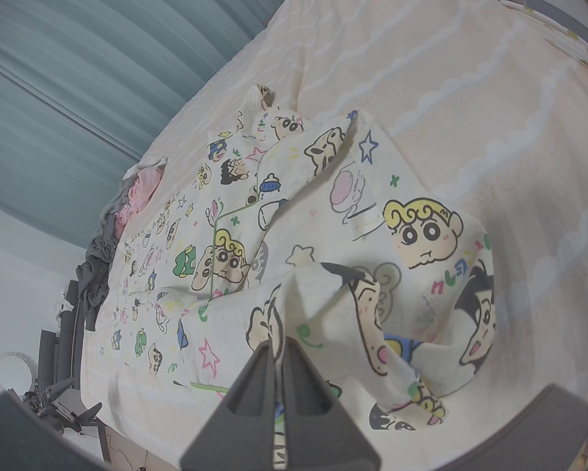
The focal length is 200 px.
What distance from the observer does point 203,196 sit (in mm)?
277

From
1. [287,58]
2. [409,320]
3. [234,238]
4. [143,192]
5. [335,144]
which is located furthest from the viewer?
[143,192]

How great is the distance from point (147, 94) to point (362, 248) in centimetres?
163.9

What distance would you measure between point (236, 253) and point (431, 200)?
0.493ft

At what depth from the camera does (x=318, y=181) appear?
0.543ft

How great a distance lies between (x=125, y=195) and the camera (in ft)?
1.561

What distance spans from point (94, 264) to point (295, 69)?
0.820 metres

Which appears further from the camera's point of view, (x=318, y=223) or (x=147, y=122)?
(x=147, y=122)

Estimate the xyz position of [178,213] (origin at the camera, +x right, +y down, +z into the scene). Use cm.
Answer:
(-19.9, -3.8, 30.7)

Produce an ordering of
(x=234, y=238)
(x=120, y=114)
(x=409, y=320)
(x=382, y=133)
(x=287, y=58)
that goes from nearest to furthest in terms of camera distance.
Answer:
(x=409, y=320) → (x=382, y=133) → (x=234, y=238) → (x=287, y=58) → (x=120, y=114)

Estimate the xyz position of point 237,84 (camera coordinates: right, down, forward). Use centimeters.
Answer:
(-13.9, -40.1, 43.0)

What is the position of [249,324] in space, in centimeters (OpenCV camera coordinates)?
(-2.3, 4.8, 9.8)

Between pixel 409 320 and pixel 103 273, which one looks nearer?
pixel 409 320

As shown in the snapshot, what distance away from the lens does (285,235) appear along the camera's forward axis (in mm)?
155

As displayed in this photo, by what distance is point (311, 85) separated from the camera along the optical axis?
238 mm

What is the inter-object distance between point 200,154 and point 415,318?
43.5cm

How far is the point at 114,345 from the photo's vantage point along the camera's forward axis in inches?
10.18

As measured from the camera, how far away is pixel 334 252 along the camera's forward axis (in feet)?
0.440

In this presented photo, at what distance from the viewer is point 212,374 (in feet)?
0.354

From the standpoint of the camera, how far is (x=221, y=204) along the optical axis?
0.726 feet

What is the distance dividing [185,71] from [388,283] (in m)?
1.584

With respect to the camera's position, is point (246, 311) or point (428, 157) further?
point (428, 157)

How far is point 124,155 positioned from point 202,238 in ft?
5.510
